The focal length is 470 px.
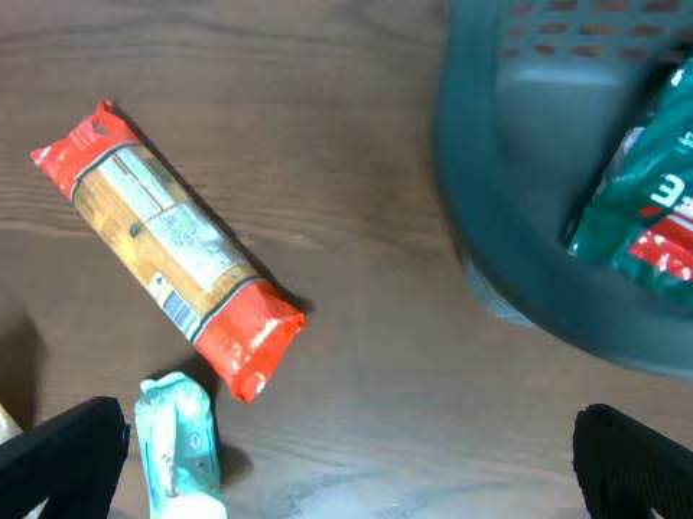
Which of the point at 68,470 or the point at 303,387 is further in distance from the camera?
the point at 303,387

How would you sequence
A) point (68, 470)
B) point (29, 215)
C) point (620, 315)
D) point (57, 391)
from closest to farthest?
point (68, 470), point (620, 315), point (57, 391), point (29, 215)

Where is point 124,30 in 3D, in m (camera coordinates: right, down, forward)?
(-0.235, -0.243, 0.495)

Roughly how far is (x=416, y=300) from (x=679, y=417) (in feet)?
0.740

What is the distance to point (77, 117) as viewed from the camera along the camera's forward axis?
47.4cm

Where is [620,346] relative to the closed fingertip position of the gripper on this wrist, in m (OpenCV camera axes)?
(0.071, -0.011, 0.025)

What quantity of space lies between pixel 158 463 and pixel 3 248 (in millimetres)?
270

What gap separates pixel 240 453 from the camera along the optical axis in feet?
1.266

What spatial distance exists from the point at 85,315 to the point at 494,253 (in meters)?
0.408

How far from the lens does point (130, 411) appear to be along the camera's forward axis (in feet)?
1.317

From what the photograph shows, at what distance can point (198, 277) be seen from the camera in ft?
1.259

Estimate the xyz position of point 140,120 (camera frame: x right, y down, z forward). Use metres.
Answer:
(-0.205, -0.139, 0.467)

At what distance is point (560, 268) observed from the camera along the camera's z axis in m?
0.125

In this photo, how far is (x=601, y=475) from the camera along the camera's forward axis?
0.273ft

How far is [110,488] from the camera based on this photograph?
3.67 inches

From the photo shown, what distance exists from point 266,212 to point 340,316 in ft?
0.388

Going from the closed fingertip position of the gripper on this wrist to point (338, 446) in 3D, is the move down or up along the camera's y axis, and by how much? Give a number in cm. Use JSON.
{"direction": "down", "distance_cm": 11.9}

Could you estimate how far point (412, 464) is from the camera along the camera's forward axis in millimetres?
374

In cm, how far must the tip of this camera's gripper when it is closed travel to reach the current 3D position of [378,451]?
30.9

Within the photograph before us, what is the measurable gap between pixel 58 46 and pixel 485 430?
569 millimetres

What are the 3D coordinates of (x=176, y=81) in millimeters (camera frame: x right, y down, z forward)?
(-172, -181, 475)

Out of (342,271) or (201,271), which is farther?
(342,271)

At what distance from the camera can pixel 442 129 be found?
5.44 inches

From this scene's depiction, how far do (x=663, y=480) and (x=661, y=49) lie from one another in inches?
16.45

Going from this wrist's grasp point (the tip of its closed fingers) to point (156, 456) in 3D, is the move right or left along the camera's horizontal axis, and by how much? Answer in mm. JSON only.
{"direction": "left", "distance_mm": 139}

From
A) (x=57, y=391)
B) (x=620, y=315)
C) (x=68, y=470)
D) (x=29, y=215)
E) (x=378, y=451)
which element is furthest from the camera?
(x=29, y=215)

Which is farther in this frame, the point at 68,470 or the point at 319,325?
the point at 319,325
